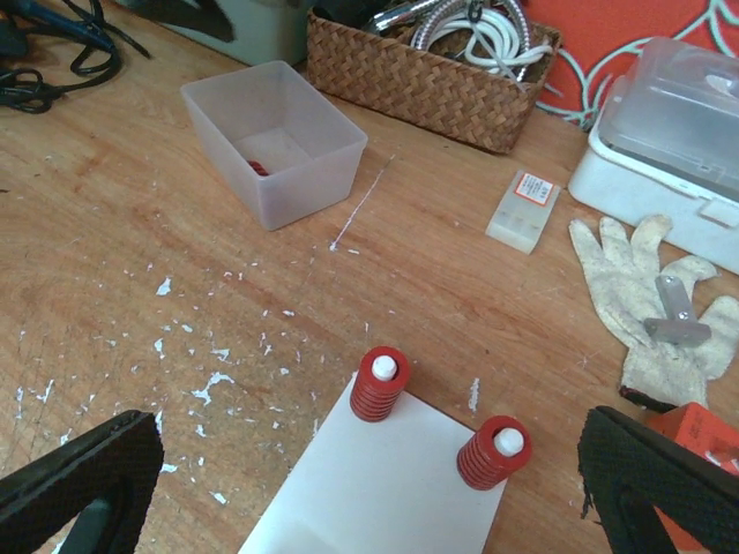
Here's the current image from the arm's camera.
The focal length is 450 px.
Query: how far is it the glove near column 671, row 374 to the narrower red coil near column 373, row 398
A: 55 cm
B: 38 cm
C: 26 cm
Result: C
Query: Of the two, the glove near column 671, row 374 and the narrower red coil near column 373, row 398, which is closest to the camera?
A: the glove
B: the narrower red coil
Result: B
Query: Where along the depth axis is the white base plate near column 373, row 487, counting from the camera?
A: 44 cm
B: 27 cm
Result: B
Query: Can you tell whether the narrower red coil near column 373, row 398 is broader than 1 cm?
A: Yes
B: No
Result: A
